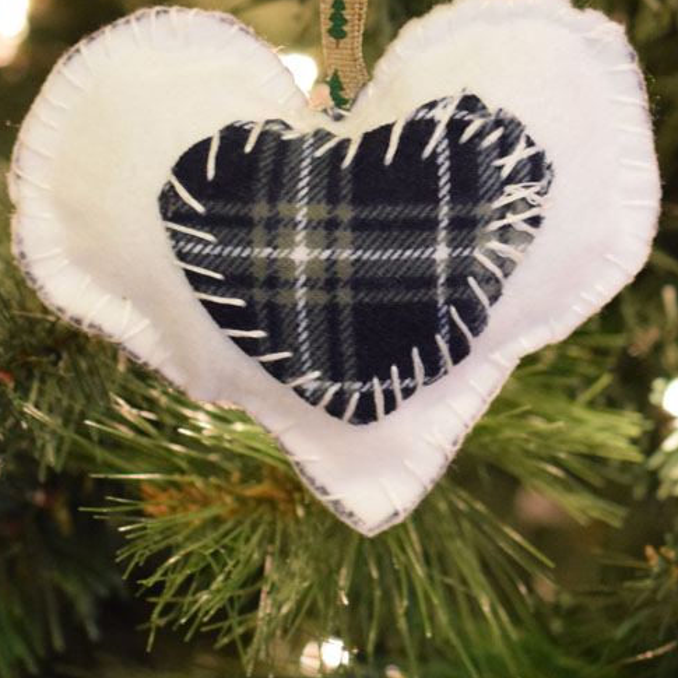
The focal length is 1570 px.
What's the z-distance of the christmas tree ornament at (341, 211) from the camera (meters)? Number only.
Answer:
0.263
